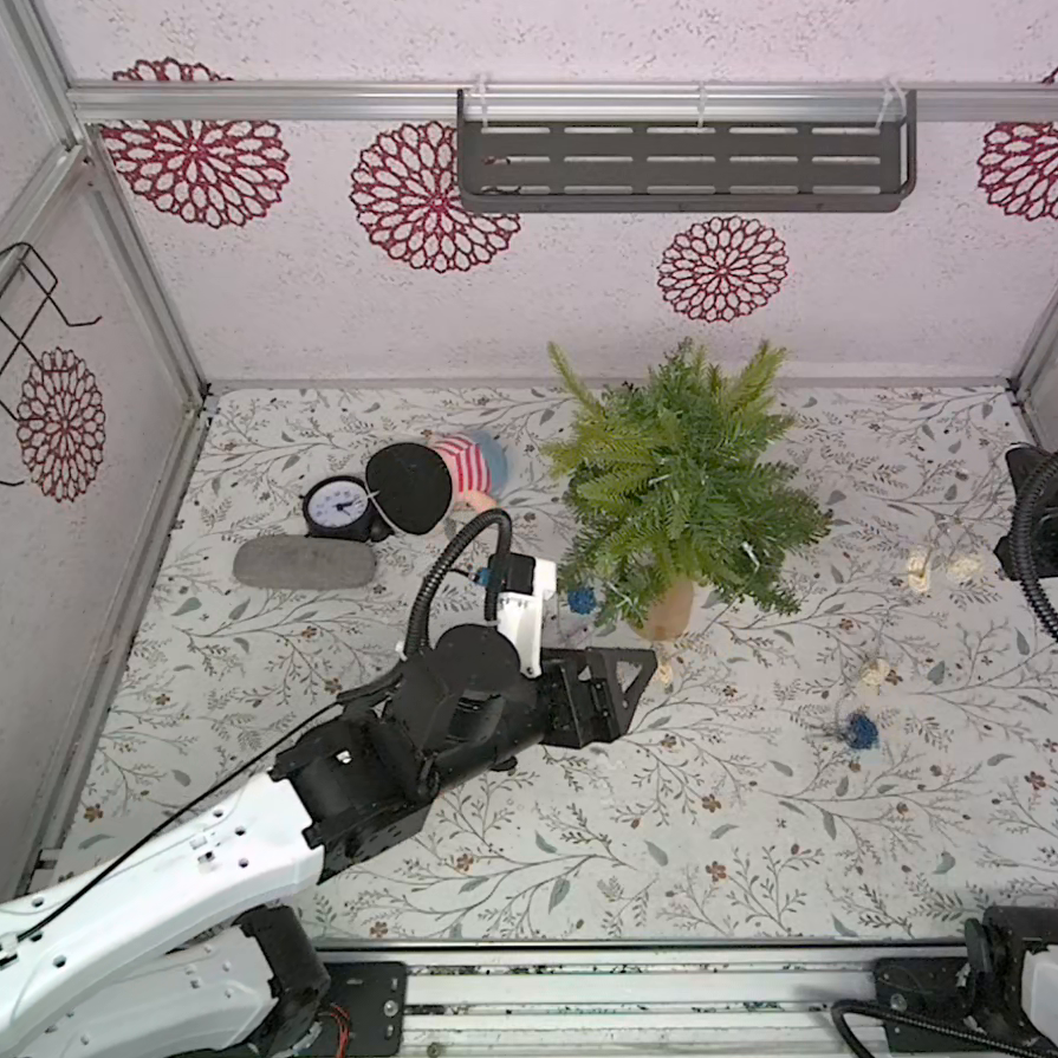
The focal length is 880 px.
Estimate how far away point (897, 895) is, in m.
0.82
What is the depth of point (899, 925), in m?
0.81
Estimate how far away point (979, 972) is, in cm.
68.6
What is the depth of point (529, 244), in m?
1.10
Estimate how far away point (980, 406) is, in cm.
122.8
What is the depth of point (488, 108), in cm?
94.4
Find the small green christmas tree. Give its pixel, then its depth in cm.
(679, 487), 74.9 cm
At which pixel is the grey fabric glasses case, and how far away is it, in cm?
(280, 562), 101.8 cm
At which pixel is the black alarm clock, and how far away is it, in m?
(333, 506), 1.072 m
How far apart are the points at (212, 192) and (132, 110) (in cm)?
12.3
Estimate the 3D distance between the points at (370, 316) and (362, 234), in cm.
13.7
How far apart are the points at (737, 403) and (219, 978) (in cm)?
59.5
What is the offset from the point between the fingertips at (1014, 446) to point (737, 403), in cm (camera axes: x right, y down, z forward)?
-19.0, -4.1, 11.9
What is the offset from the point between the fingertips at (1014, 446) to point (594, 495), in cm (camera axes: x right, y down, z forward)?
-31.9, 4.0, 7.9
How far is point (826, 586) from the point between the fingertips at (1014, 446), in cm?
40.1
